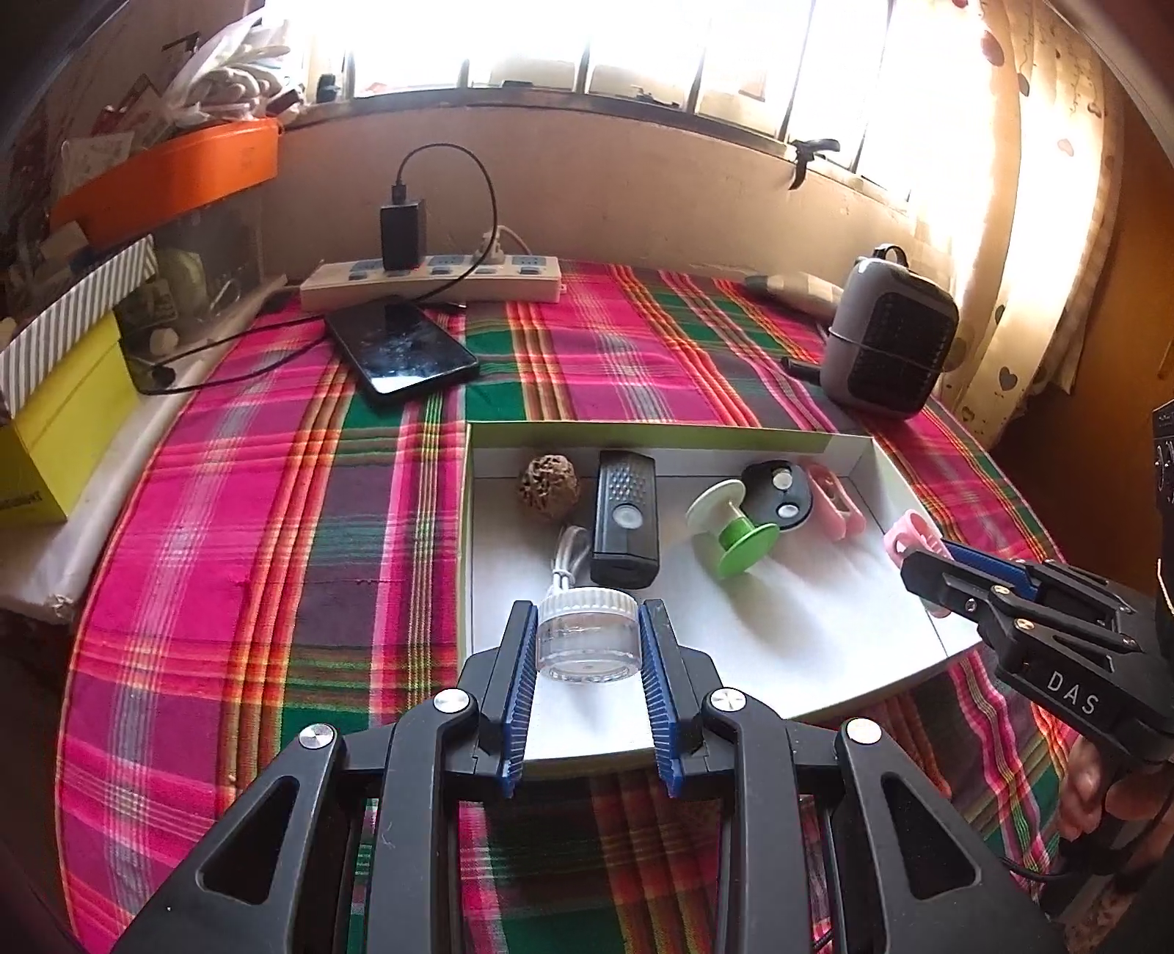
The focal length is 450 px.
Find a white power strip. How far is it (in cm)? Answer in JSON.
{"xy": [434, 279], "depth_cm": 35.5}
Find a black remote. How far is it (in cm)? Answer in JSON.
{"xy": [624, 518], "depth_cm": 18.6}
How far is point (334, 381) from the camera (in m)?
0.27
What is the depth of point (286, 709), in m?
0.13
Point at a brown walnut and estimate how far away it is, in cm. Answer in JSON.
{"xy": [549, 478], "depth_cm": 19.1}
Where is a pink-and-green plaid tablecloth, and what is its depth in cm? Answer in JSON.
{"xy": [294, 478], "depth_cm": 20.6}
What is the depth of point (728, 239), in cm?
52.4
